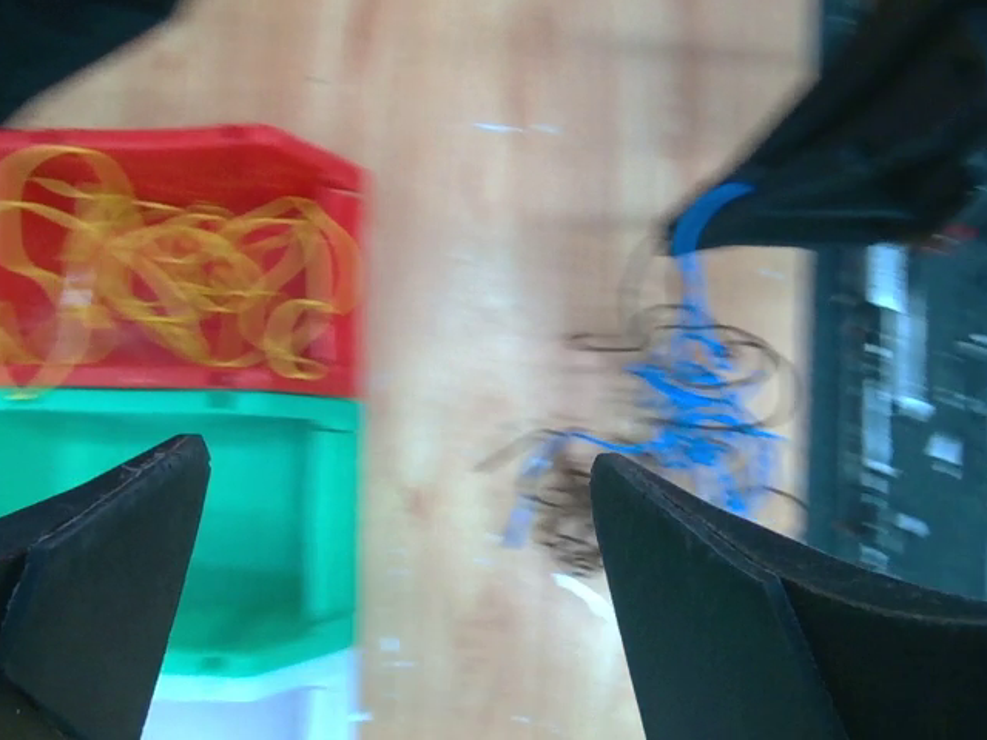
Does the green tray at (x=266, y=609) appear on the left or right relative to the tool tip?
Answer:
left
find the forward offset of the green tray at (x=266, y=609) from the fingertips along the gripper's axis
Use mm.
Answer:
46 mm
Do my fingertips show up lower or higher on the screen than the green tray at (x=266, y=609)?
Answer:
higher
